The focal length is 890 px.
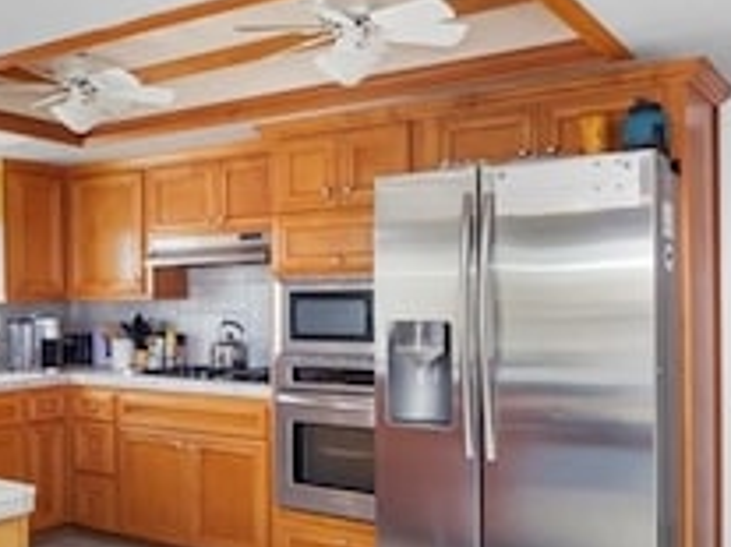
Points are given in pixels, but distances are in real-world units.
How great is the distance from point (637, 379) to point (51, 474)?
3.31 m

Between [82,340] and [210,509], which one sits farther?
[82,340]

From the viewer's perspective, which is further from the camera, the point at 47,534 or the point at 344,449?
the point at 47,534

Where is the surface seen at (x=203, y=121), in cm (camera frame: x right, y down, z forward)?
(-81, -73, 424)

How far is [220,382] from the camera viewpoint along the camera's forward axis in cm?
453

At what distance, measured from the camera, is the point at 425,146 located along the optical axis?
12.6ft

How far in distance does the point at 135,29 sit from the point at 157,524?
2.92 m

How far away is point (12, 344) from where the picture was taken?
5.23 metres

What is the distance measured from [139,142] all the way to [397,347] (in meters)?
2.08

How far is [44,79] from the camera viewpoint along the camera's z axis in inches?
145

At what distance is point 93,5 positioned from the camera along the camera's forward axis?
241cm

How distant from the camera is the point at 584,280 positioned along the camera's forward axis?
311cm

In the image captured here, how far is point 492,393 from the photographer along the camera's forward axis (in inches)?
126

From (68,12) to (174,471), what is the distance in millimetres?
2790

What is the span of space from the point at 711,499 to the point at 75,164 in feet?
12.6

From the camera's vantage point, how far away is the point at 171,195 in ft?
16.3

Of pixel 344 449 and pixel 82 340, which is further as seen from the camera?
pixel 82 340

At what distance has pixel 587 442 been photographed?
309 cm

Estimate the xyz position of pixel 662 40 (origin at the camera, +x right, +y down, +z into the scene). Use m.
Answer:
(0.90, -0.74, 3.11)

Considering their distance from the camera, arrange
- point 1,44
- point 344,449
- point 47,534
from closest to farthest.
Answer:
point 1,44 → point 344,449 → point 47,534

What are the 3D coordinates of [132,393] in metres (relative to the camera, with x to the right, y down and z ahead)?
(-1.31, 0.66, 4.74)

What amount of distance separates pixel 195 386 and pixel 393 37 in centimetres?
239

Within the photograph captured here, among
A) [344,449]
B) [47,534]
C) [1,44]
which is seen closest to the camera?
[1,44]
